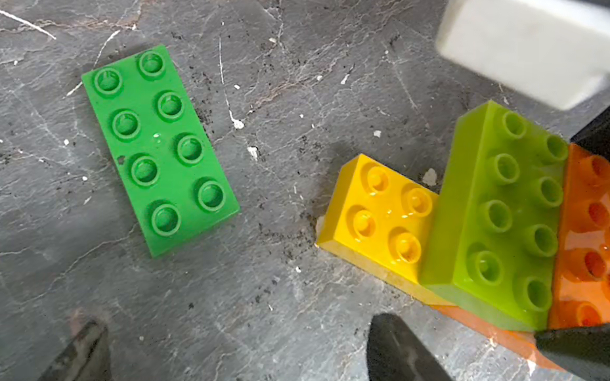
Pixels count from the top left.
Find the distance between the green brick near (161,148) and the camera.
14.5 cm
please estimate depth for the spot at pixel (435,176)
19.9 cm
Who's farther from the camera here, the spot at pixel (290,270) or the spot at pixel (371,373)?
the spot at pixel (290,270)
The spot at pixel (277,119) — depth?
18.1 cm
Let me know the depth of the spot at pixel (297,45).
19.1 cm
